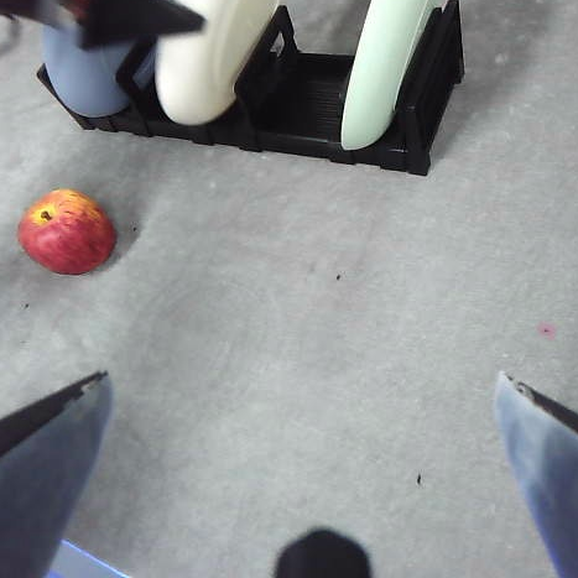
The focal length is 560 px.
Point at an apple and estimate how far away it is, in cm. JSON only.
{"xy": [67, 232], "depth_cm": 47.4}
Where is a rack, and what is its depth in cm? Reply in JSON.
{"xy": [307, 95], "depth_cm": 54.4}
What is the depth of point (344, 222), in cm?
47.1
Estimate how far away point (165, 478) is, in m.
0.41
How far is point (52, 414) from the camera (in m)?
0.10
